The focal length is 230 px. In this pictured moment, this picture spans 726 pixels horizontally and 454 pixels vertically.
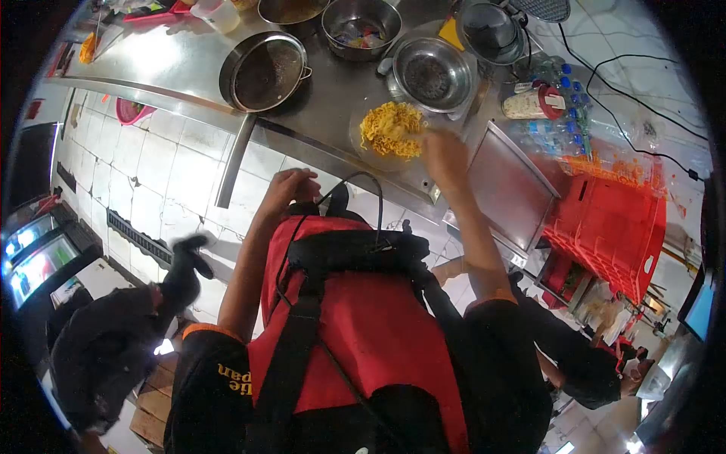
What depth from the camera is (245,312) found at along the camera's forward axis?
33.3 centimetres

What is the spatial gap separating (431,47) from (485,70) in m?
0.194

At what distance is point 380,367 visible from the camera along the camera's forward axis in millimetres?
166

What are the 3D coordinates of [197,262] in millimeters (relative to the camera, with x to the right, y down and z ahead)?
(-1211, 222, 1362)

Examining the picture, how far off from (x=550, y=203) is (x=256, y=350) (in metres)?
0.997

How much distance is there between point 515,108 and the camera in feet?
1.536

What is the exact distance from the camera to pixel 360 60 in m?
0.468

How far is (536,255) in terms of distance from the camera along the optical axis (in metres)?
1.845

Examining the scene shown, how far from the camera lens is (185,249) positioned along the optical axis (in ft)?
4.330

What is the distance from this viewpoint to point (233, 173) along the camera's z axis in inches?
15.97

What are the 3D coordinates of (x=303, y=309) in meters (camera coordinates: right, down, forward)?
(-0.073, 0.093, 0.264)

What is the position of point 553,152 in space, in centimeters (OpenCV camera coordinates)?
(63.1, -26.5, 55.3)

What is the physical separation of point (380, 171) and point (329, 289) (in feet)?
1.091

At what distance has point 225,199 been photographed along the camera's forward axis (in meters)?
0.400

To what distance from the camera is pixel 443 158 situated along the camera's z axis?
1.155ft
